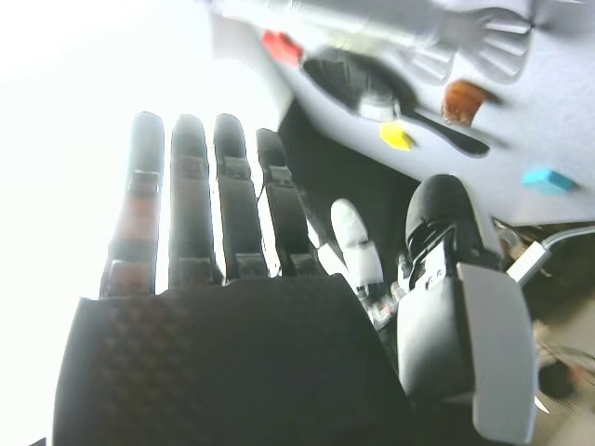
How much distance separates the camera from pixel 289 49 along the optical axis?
46.3cm

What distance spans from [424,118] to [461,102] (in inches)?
4.72

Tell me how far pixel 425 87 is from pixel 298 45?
0.215 m

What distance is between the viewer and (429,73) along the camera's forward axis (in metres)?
0.323

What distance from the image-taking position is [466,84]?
0.991 feet

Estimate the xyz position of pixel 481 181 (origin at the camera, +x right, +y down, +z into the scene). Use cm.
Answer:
(34.7, -11.0, 55.3)

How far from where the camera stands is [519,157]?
1.279 feet

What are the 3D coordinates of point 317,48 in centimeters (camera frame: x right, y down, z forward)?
(2.6, -26.9, 41.0)

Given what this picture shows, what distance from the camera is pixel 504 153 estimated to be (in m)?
0.403

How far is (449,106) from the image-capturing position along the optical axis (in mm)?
313

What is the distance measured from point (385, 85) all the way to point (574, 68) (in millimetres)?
216

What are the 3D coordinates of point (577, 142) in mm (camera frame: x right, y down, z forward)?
(294, -102, 293)

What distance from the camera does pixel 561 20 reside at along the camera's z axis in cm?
18.4

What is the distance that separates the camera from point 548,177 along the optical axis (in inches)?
14.69

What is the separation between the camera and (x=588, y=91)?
0.226 metres
